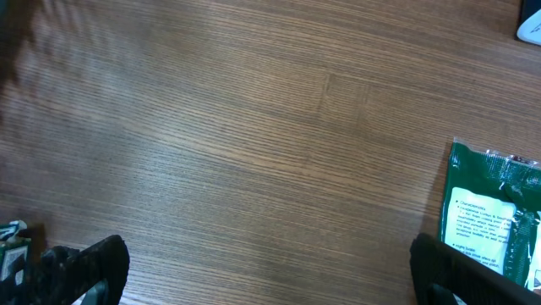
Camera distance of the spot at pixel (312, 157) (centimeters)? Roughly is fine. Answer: 24 cm
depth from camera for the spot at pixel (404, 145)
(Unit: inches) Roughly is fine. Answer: 9 in
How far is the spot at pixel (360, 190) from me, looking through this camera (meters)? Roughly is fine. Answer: 0.23 m
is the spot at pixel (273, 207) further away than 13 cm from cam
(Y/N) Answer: Y
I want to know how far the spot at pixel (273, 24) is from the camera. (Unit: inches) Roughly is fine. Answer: 10 in
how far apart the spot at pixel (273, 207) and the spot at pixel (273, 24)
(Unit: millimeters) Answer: 165 mm
